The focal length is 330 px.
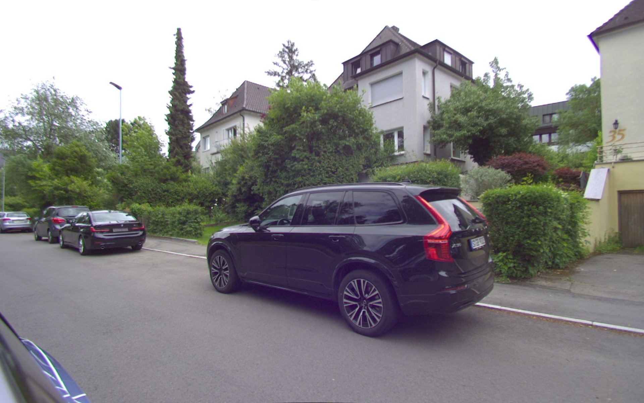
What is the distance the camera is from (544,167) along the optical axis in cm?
1394

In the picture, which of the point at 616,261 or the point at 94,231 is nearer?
the point at 616,261

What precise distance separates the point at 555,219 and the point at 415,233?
3.78m

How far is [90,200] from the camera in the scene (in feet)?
75.7

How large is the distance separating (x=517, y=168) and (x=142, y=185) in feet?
59.3

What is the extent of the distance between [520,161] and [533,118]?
4.28 meters

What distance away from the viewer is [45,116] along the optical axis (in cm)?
3027

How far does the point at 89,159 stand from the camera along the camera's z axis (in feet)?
81.8

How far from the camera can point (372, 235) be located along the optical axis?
4002mm

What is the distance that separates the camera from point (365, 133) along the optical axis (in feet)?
45.6

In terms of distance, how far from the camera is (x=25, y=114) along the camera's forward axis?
28391 mm

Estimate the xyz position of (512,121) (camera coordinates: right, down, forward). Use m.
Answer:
(8.70, -3.43, 14.88)

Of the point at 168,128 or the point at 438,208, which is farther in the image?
the point at 168,128

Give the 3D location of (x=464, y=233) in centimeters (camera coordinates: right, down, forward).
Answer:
(154, 34, 349)

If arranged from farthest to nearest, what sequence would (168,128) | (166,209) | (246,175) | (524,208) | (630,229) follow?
(168,128)
(246,175)
(166,209)
(630,229)
(524,208)

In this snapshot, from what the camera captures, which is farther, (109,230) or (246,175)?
(246,175)

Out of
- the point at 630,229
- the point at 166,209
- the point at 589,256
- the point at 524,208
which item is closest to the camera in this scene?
the point at 524,208

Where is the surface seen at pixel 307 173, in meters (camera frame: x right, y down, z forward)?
(-0.36, -1.00, 12.92)

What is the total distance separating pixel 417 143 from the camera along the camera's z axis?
16.8 m

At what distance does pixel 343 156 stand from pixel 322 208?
23.0 feet

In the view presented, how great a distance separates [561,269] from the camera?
22.3 feet

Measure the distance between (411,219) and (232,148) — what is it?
2091cm

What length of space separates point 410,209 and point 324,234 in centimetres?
112
